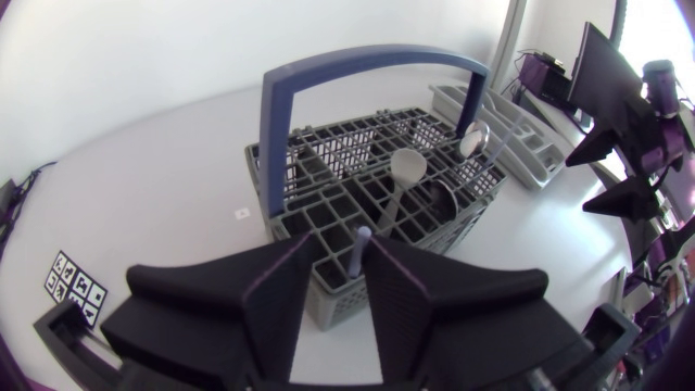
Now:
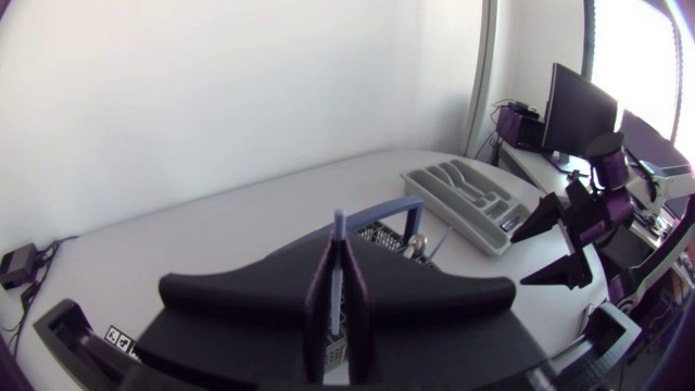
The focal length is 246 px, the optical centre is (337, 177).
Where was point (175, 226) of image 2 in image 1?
[160, 132]
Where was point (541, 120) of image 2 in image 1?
[567, 75]
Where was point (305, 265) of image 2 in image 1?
on the gripper
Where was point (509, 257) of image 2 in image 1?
[549, 195]
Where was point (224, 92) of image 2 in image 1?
out of view
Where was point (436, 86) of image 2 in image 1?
[463, 16]
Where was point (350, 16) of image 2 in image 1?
out of view
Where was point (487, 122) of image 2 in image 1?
[511, 65]
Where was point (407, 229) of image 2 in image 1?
[465, 113]
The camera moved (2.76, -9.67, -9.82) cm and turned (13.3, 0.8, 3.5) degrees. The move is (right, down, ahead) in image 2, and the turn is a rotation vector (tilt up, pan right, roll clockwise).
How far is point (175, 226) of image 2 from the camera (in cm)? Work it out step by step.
In image 1: (160, 132)
Lens distortion: too large to triangulate
Estimated depth ~ 51.4 cm
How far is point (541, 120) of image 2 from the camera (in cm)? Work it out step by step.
In image 1: (567, 75)
Lens distortion: too large to triangulate
Estimated depth ~ 105.8 cm
